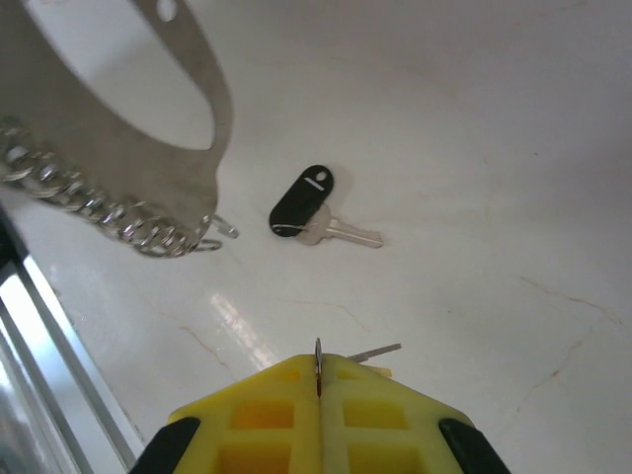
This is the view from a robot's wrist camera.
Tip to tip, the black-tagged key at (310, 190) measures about 1.9 inches.
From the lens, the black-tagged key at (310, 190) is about 8.8 inches away.
